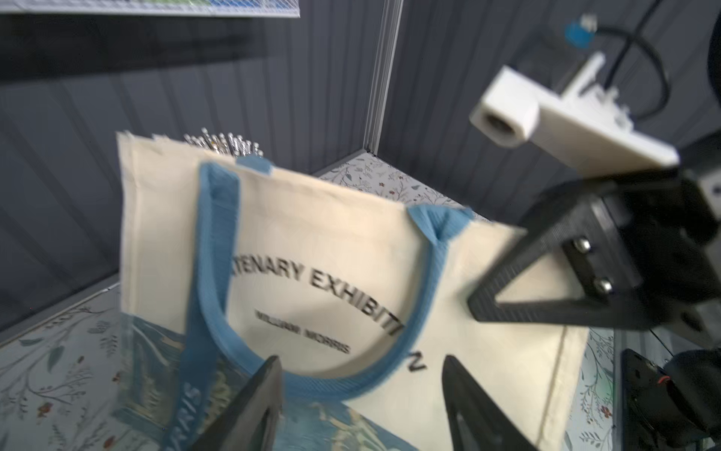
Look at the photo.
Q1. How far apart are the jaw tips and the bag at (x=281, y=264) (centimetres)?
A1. ~8.8 centimeters

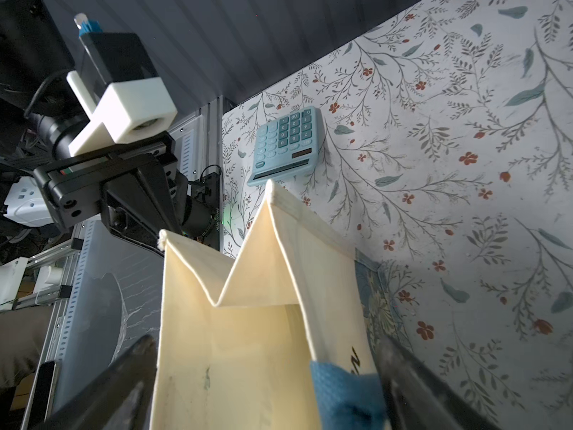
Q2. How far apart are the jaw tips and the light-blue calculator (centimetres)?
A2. ~36.4 centimeters

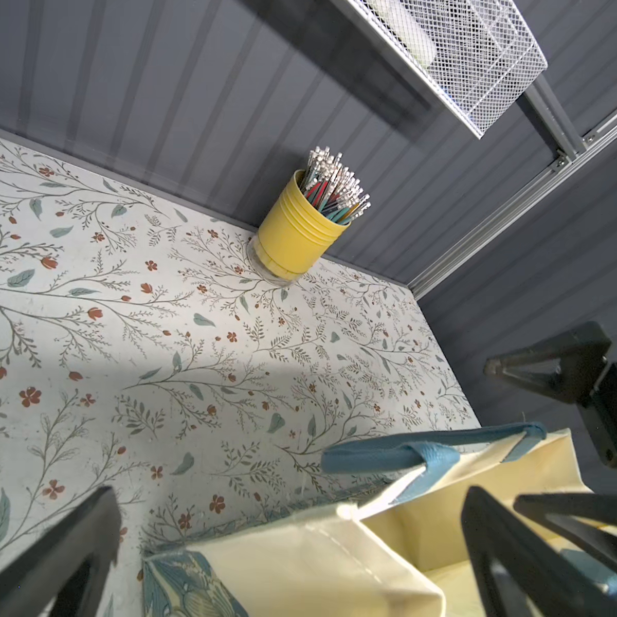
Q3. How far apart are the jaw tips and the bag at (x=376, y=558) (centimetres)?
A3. ~7.7 centimeters

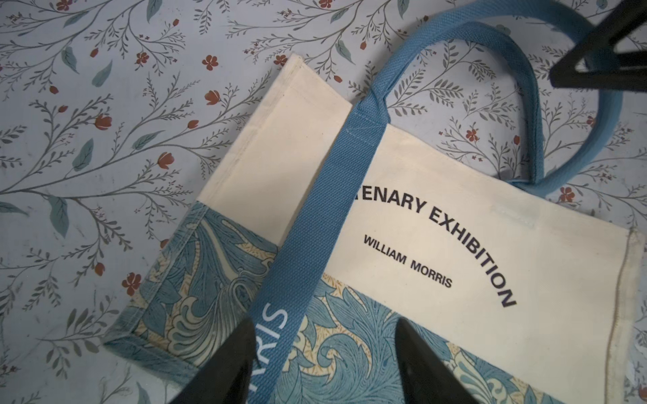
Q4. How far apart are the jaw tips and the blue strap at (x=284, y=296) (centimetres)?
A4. ~7.5 centimeters

